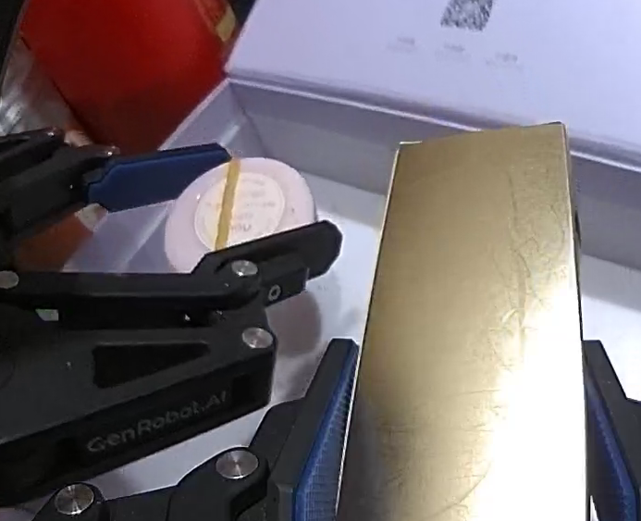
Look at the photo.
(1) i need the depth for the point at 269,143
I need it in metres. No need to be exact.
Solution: 0.27 metres
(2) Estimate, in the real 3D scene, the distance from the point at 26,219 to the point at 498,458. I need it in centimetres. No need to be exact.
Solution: 15 centimetres
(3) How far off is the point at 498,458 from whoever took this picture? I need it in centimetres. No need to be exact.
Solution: 9 centimetres
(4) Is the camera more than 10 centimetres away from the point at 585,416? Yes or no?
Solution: no
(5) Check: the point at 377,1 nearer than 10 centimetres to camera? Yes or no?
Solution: no
